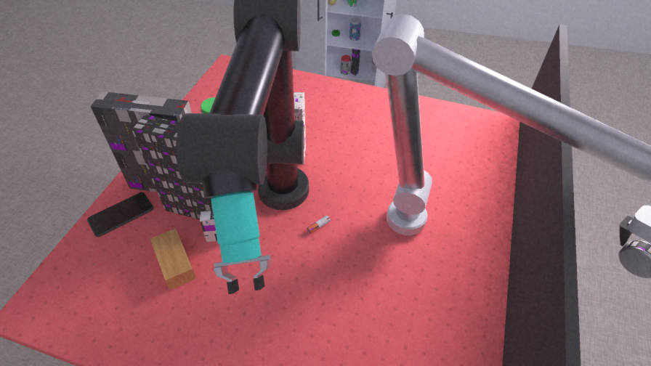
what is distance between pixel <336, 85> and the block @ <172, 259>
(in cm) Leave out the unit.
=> 84.3
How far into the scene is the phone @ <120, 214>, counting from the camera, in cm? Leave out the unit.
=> 119.9
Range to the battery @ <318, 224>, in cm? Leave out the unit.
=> 117.5
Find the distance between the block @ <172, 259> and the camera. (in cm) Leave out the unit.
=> 106.8
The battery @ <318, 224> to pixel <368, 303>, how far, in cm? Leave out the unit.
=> 24.2
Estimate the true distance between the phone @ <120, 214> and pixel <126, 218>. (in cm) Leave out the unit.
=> 2.4
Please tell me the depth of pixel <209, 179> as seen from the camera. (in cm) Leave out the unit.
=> 66.7
